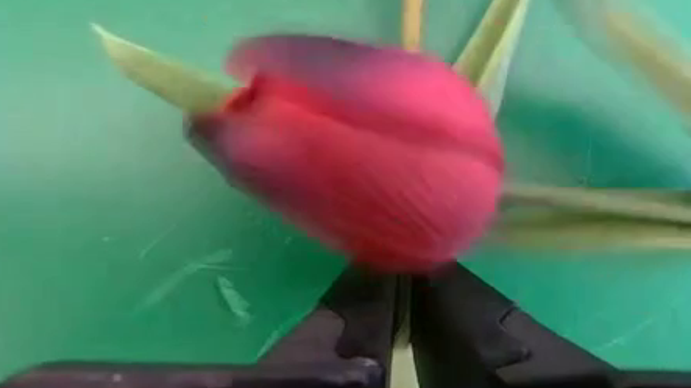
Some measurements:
1. Depth to the spot at (201, 237), please. Roughly is fine. Write numbers in words.
one hundred three millimetres
2. Does the spot at (679, 264) lie beyond 200 millimetres of the camera?
no
3. which of the spot at (359, 271) and the spot at (482, 17) does the camera see from farther away
the spot at (482, 17)
